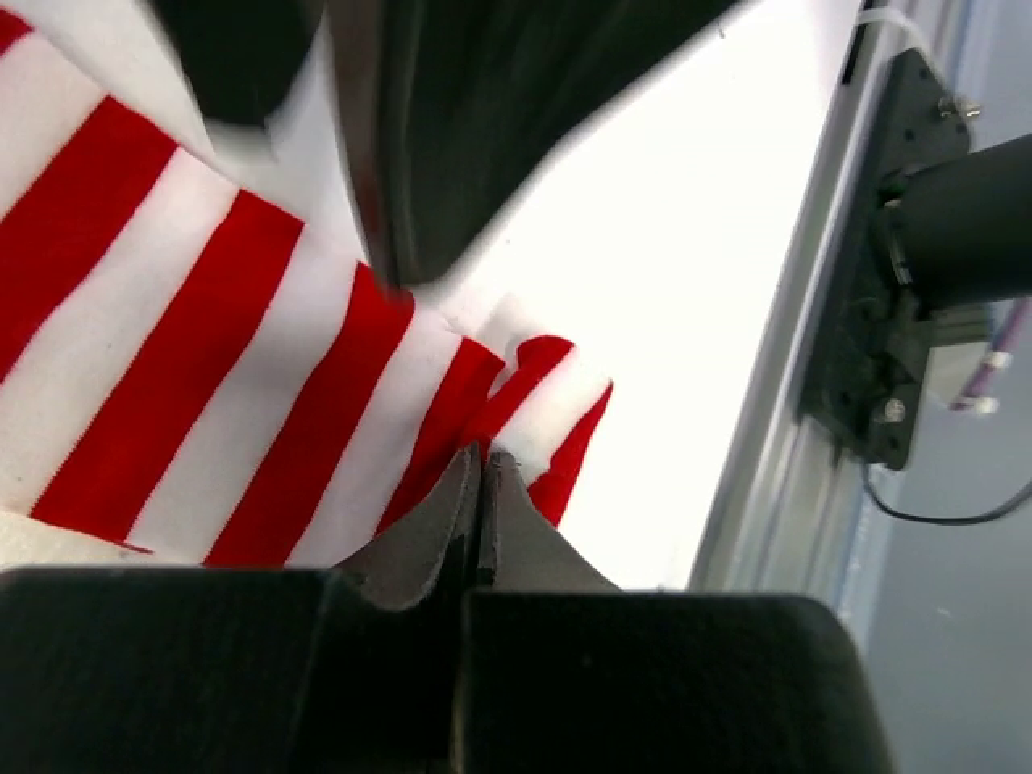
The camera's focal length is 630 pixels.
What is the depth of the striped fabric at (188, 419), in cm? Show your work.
Real size ~ 7.8 cm
Edges: (117, 542), (303, 225)
Size in the image = sqrt((303 - 117)**2 + (542 - 225)**2) = 368 px
Depth = focal length * real size / size in the image = 630 * 7.8 / 368 = 13.4 cm
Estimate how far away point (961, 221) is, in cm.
24.5
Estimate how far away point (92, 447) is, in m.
0.122
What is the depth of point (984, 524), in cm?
32.2
